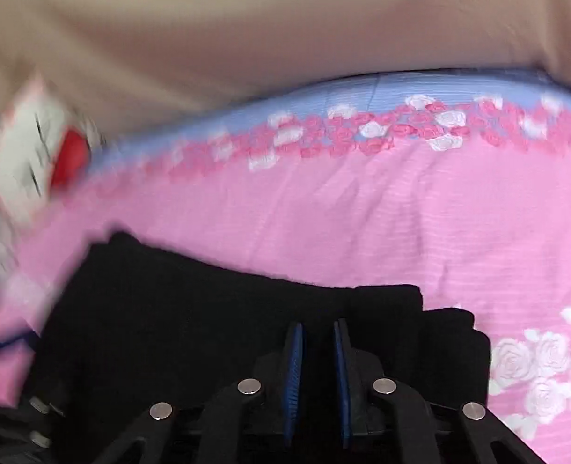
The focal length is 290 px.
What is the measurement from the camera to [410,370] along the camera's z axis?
0.100 m

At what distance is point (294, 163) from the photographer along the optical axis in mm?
283

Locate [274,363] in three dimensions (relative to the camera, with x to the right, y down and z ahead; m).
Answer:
(-0.004, 0.043, 0.089)

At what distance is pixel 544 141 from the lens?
0.671 feet

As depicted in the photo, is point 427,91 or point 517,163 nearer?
point 517,163

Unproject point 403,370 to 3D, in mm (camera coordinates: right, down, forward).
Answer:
(46, 55, 99)

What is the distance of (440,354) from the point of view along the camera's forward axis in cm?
10.2

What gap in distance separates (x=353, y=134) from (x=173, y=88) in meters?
0.388

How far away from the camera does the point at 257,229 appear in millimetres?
229

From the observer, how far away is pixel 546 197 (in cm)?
16.2

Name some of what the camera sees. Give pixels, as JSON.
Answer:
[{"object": "black pants", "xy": [179, 320]}]

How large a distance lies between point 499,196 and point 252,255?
7.67 inches

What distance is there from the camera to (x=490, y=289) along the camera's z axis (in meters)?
0.134

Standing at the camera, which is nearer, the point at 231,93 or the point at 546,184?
the point at 546,184

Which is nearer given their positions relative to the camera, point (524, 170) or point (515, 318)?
point (515, 318)

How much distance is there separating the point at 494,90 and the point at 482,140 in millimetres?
140

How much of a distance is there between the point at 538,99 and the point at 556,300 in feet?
1.035

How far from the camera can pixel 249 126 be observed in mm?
387
